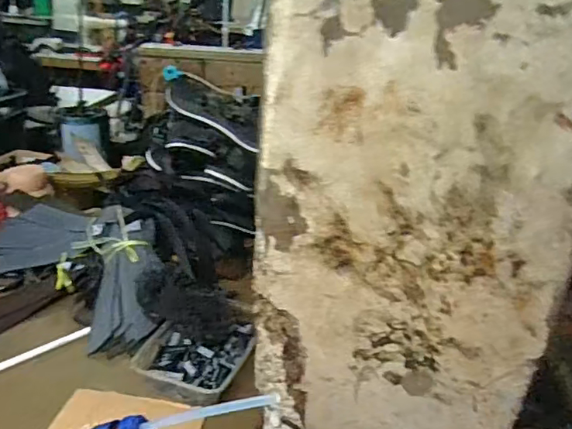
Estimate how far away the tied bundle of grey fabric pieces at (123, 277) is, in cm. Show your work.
Edge pixels: (144, 221), (118, 353)
Real size ≈ 19.2 cm
Size in pixels = √((144 − 118)² + (353 − 221)²) = 135 px
Focal length ≈ 520 px
Depth = focal length × real size / size in pixels = 520 × 19.2 / 135 = 74.0 cm
